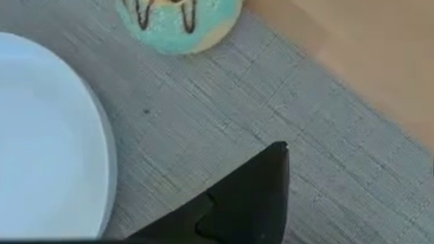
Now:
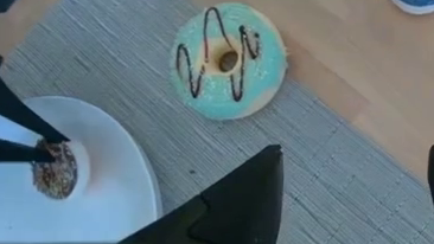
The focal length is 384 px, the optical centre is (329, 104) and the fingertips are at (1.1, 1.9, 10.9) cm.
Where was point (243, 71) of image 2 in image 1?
[195, 1]
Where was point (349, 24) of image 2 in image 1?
out of view
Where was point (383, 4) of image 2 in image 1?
out of view
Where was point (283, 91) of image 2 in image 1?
[240, 23]
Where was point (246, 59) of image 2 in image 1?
out of view
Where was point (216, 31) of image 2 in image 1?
out of view
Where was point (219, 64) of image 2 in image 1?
out of view
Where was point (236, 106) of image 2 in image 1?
[189, 39]
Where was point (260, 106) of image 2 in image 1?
[216, 40]
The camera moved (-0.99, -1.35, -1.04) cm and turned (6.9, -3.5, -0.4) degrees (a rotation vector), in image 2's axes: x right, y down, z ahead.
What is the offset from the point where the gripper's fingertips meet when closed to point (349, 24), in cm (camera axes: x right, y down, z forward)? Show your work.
In image 1: out of view, so can't triangulate
Depth ≈ 27.7 cm
Right of the camera = (x − centre x) × depth ÷ focal length = (349 − 329) × 27.7 ÷ 384 = 1.4 cm
Down from the camera = (y − centre y) × depth ÷ focal length = (24 − 104) × 27.7 ÷ 384 = -5.8 cm
From the fingertips = (right, down, depth) − fingertips = (1.4, -5.8, 27.7) − (1.1, 1.9, 10.9) = (0.3, -7.7, 16.8) cm
Between the fingers? no
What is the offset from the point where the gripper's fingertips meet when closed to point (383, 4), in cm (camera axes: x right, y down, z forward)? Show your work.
In image 1: out of view, so can't triangulate
Depth ≈ 27.5 cm
Right of the camera = (x − centre x) × depth ÷ focal length = (383 − 329) × 27.5 ÷ 384 = 3.9 cm
Down from the camera = (y − centre y) × depth ÷ focal length = (4 − 104) × 27.5 ÷ 384 = -7.2 cm
From the fingertips = (right, down, depth) − fingertips = (3.9, -7.2, 27.5) − (1.1, 1.9, 10.9) = (2.8, -9.1, 16.6) cm
Between the fingers? no
